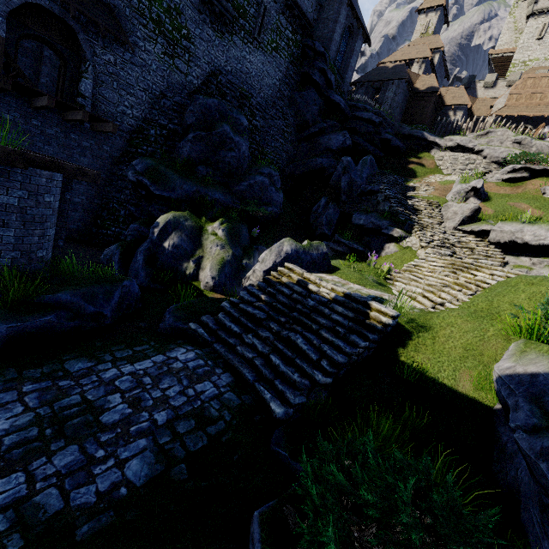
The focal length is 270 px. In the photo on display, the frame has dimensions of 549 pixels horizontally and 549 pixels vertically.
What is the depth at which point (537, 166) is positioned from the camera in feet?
60.4

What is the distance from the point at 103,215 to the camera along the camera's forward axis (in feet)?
52.0

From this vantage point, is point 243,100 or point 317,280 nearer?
point 317,280

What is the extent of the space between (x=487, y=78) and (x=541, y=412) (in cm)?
5957

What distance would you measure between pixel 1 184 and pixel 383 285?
11648 mm

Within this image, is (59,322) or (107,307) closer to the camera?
(59,322)

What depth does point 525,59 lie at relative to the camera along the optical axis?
148 ft

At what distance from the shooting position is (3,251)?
6.57 metres

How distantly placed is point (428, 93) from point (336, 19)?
15290 millimetres

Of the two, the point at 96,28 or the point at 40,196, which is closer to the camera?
the point at 40,196

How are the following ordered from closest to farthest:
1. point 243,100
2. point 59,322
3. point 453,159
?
point 59,322, point 243,100, point 453,159

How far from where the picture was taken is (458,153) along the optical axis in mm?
26578

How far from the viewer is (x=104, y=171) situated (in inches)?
613

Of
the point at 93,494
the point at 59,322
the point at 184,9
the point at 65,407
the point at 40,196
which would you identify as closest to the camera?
the point at 93,494

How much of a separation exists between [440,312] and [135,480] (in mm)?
8214

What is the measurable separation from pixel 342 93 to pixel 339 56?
3258 millimetres

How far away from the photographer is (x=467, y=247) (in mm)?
14023

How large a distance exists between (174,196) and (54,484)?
12.4 m

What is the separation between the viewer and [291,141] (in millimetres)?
25000

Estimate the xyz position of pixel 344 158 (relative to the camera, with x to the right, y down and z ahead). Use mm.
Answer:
(5746, -9554, 22562)

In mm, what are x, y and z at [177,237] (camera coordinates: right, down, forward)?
(-4232, -1637, 12039)

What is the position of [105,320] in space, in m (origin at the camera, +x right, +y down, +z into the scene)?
(-4.18, 1.14, 6.80)

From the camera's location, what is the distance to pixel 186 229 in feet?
41.0
